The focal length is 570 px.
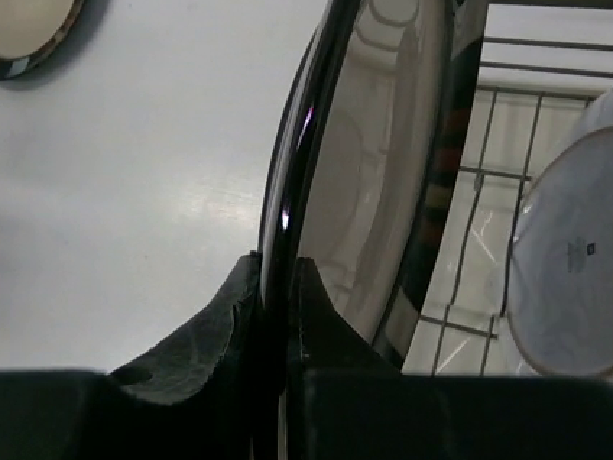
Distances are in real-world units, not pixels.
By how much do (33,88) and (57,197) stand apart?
14.4 centimetres

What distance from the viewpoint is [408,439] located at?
3.3 centimetres

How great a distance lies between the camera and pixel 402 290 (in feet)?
0.80

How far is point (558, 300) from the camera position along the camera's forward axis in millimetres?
292

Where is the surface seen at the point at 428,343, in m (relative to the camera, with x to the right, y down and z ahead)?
(0.087, 0.081, 0.413)

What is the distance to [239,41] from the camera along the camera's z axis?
0.55m

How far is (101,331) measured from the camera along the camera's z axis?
560 millimetres

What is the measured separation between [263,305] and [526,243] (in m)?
0.26

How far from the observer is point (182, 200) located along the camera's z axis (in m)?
0.55

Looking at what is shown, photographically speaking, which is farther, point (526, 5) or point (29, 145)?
point (29, 145)

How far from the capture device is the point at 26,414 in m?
0.03

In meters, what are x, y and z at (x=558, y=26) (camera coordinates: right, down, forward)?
(0.201, -0.162, 0.444)

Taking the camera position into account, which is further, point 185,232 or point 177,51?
point 177,51

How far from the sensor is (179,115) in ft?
1.86

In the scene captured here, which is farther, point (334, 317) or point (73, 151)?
point (73, 151)

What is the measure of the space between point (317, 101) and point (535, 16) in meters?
0.42

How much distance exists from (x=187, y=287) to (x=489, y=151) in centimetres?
29.3
